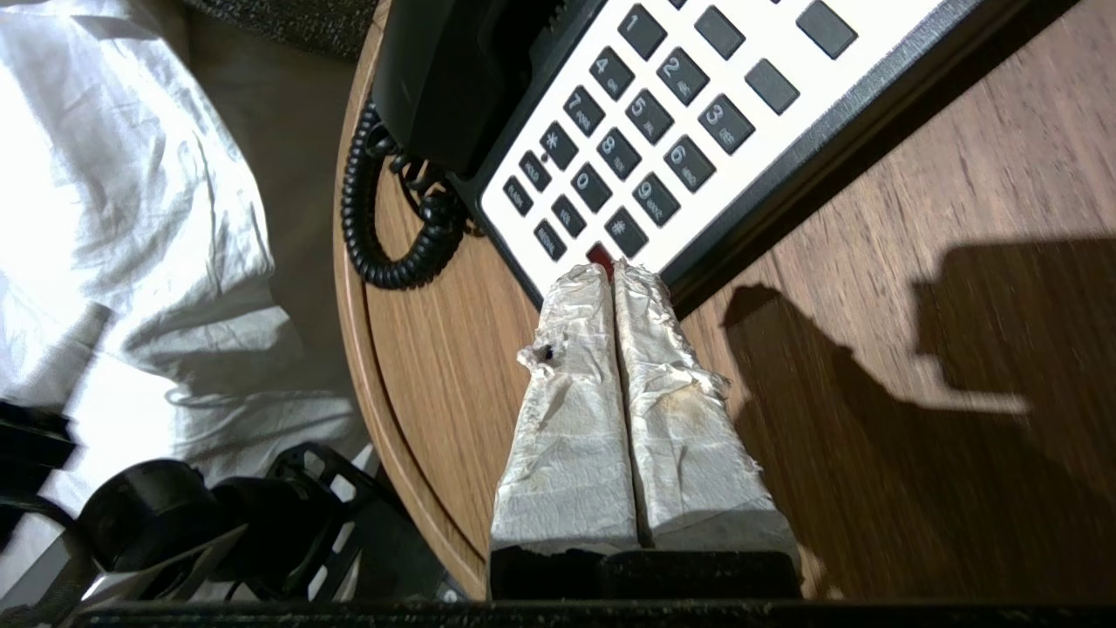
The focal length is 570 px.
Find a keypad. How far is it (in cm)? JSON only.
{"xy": [622, 158], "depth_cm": 17.8}
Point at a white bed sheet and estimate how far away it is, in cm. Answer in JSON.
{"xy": [172, 116], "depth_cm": 39.0}
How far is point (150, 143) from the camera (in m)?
0.399
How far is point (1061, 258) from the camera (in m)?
0.153
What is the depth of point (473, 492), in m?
0.281
